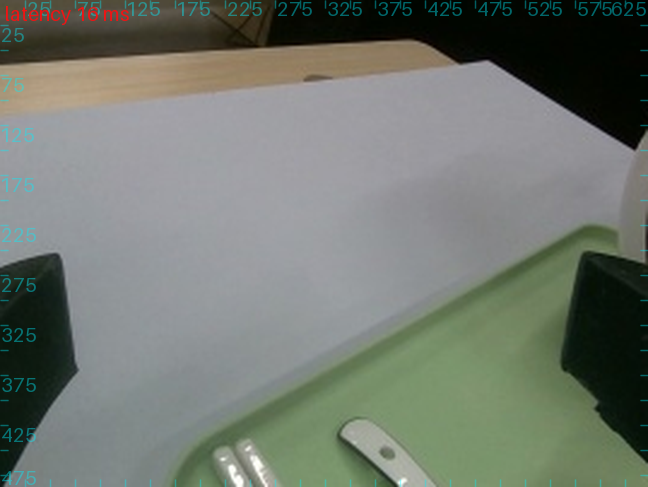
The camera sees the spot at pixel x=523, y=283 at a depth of 335 millimetres.
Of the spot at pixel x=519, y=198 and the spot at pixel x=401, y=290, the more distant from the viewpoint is the spot at pixel x=519, y=198.
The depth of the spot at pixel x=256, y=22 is 2167 millimetres.
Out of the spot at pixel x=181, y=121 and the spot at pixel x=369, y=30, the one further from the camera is the spot at pixel x=369, y=30.
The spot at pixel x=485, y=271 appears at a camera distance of 341 millimetres.
